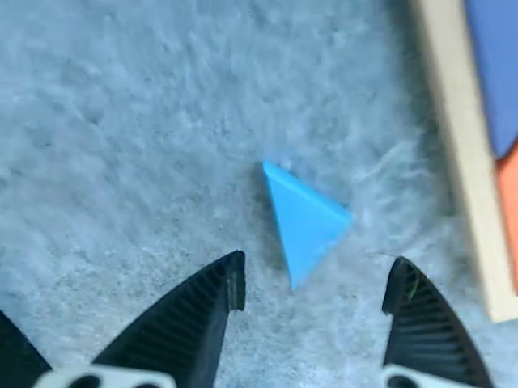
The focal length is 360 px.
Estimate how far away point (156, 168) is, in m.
0.120
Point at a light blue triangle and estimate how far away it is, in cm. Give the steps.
Location: (305, 218)
Endpoints: (277, 225), (346, 209)
Size in the image = sqrt((346 - 277)^2 + (225 - 209)^2) = 71 px
Real size: about 2.4 cm
Distance from the camera = focal length * real size / size in the image = 360 * 2.4 / 71 = 12.2 cm
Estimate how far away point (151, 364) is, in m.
0.078
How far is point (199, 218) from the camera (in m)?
0.127
